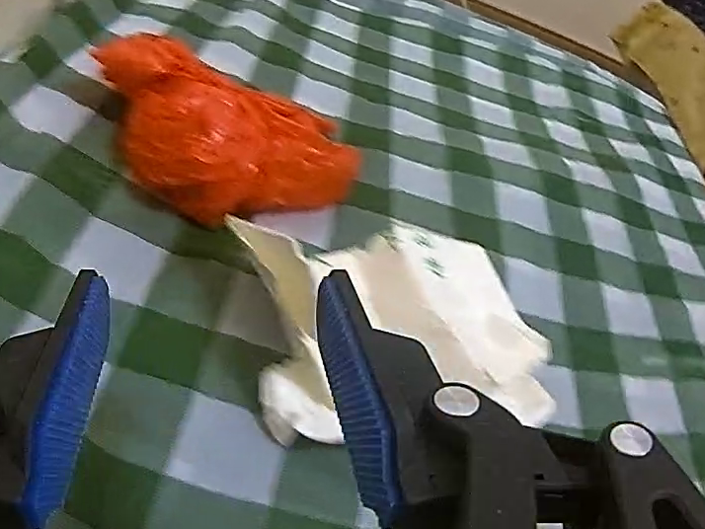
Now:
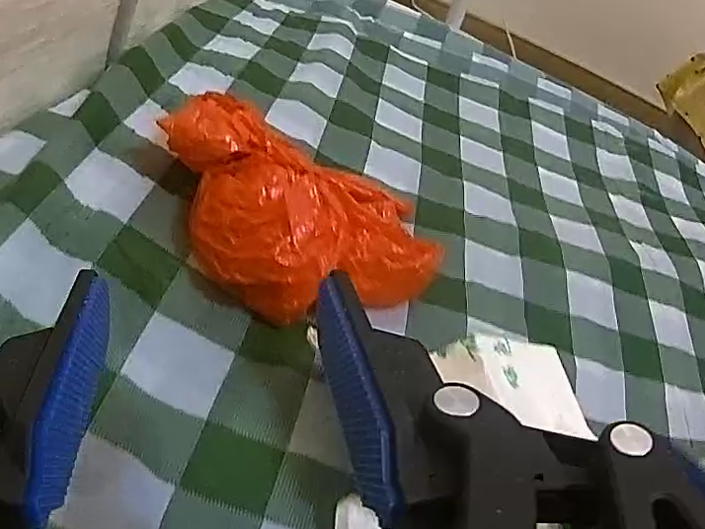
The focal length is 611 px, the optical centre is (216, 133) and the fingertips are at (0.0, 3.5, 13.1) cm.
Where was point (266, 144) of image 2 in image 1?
[189, 67]
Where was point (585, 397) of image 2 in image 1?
[516, 292]
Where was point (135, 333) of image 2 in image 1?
[76, 234]
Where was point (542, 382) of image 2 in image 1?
[470, 277]
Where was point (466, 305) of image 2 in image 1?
[390, 209]
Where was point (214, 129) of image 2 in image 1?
[142, 56]
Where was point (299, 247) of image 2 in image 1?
[218, 148]
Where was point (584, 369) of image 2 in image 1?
[514, 267]
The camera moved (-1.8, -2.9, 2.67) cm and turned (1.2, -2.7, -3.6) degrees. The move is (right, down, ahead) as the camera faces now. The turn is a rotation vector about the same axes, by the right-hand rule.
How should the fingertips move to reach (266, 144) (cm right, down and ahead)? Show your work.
In image 1: (189, 67)
Lens distortion: small
Without the rotation = (189, 67) rotated by (-1.2, 2.7, 3.6) degrees = (222, 79)
Shift in y = 79 − 144 = -65 px
Pixels from centre = 79 − 133 = -54 px
Depth = (focal length × move down − pixels from centre × move ahead) ÷ shift = (611 × (-2.9) − (-54) × 2.67) ÷ (-65) = (-1771.9 − (-144.18)) ÷ (-65) = -1627.72 ÷ (-65) = 25.0 cm
Right of the camera = (x − centre x) × depth ÷ focal length = (266 − 216) × 25.0 ÷ 611 = 2.0 cm
Down from the camera = (y − centre y) × depth ÷ focal length = (144 − 133) × 25.0 ÷ 611 = 0.5 cm
From the fingertips = (right, down, depth) − fingertips = (2.0, 0.5, 25.0) − (0.0, 3.5, 13.1) = (2.0, -3.0, 11.9) cm
Between the fingers? no
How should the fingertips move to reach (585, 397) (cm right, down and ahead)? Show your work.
In image 1: (516, 292)
Lens distortion: too large to triangulate
Depth ≈ 21.2 cm
Right of the camera ≈ 16.1 cm
Down from the camera ≈ 11.5 cm
From the fingertips = (right, down, depth) − fingertips = (16.1, 11.5, 21.2) − (0.0, 3.5, 13.1) = (16.1, 8.0, 8.1) cm
Between the fingers? no
